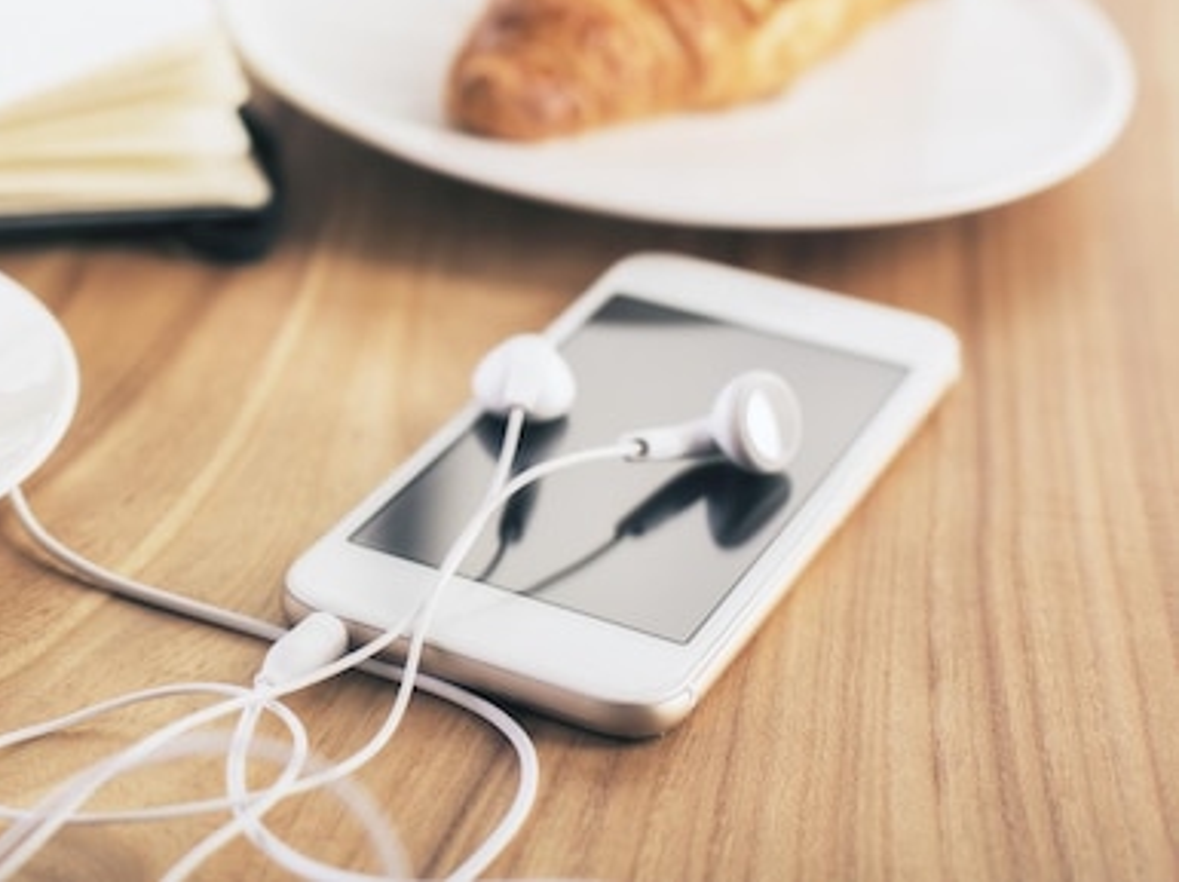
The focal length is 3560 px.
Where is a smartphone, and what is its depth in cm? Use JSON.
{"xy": [635, 531], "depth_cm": 71.9}
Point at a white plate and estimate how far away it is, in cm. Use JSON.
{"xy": [767, 163], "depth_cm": 87.7}
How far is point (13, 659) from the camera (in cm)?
69.6
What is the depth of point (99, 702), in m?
0.68
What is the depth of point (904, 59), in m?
0.94
